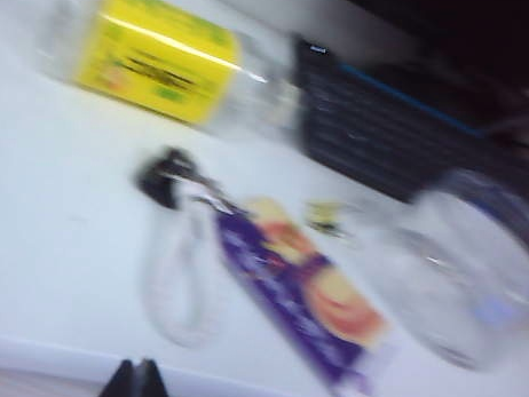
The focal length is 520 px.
(1) Is the small yellow clip at pixel (x=328, y=219) the wrong answer to 'which is more to the right in this image, the small yellow clip at pixel (x=328, y=219) or the white lanyard at pixel (x=180, y=279)?'
Solution: no
(2) From which side should air be blown at the white lanyard at pixel (x=180, y=279) to move it away from the photo's middle, left or right?
Solution: right
(3) Going from the bottom of the image toward the top, which do you get to later: the white lanyard at pixel (x=180, y=279) or the small yellow clip at pixel (x=328, y=219)?
Solution: the small yellow clip
